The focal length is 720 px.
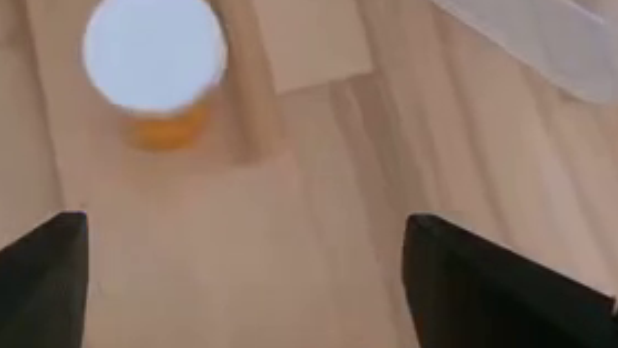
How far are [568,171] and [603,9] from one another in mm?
73

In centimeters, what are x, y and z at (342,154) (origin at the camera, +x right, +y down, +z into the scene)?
(1.2, -0.8, 29.1)

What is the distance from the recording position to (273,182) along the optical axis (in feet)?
0.936

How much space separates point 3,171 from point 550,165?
21.7 cm

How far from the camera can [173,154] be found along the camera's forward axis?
282 mm

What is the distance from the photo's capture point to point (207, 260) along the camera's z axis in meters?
0.276

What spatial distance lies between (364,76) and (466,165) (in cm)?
5.3

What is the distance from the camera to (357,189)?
28.9 centimetres

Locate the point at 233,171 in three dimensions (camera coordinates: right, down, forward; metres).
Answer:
(-0.031, -0.001, 0.284)

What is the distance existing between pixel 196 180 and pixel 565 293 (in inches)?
8.29

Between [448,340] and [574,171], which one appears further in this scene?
[574,171]

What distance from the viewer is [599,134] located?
1.009 ft

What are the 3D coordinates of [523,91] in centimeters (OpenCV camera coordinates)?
(8.5, -3.4, 30.7)

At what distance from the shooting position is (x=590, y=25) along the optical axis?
0.295 metres

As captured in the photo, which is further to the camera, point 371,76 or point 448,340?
point 371,76

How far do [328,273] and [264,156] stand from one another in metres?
0.051

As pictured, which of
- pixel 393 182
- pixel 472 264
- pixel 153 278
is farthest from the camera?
pixel 393 182

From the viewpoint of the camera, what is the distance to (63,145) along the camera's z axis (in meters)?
0.276

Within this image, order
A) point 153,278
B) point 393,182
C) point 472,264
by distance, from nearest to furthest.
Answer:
point 472,264 < point 153,278 < point 393,182

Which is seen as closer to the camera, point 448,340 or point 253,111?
point 448,340

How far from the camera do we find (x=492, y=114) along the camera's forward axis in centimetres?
30.3

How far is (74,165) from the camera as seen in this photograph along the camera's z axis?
27.5cm

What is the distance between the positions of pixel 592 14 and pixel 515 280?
236 mm
